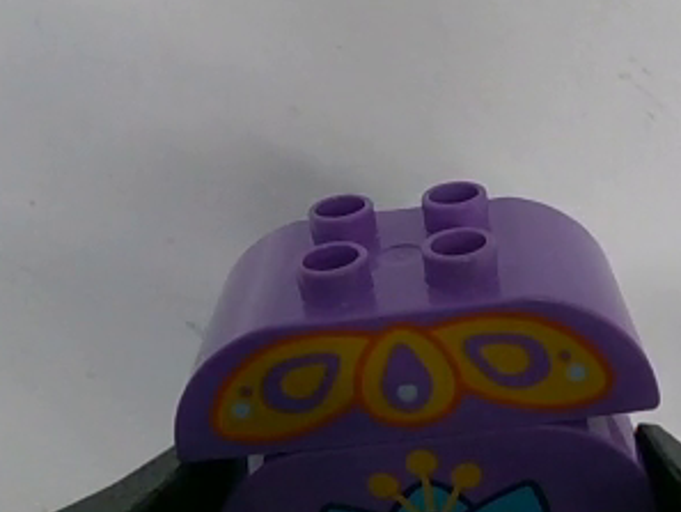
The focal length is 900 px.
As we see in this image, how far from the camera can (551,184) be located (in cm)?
32.8

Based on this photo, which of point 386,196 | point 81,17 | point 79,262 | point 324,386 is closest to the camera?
point 324,386

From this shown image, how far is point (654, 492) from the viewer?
118 mm

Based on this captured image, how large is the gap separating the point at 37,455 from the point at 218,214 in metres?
0.095

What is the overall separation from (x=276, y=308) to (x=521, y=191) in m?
0.225

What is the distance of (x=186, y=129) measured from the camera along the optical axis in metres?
0.277

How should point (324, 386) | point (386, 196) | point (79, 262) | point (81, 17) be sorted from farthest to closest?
point (386, 196) > point (79, 262) > point (81, 17) > point (324, 386)

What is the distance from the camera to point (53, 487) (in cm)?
29.8

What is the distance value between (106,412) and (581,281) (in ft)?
0.708

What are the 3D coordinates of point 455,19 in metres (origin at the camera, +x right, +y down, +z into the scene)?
(0.038, -0.076, 0.295)

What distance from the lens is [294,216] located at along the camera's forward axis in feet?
0.975

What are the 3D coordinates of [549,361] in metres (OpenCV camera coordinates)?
(0.026, 0.013, 0.107)

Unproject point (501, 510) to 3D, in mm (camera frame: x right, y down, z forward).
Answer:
(21, 34, 117)

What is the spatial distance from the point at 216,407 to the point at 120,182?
17.2 centimetres

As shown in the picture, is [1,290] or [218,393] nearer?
[218,393]

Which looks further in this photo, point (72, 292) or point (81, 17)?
point (72, 292)

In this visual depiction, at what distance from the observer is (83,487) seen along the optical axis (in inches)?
11.86

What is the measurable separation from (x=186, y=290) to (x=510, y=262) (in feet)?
0.624

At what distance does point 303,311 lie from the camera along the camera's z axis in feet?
0.369

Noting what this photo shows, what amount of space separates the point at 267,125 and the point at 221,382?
0.180 metres

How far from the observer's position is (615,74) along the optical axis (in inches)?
12.71

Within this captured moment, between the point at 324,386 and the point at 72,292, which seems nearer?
the point at 324,386

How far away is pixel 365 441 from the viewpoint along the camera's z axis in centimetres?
11.4
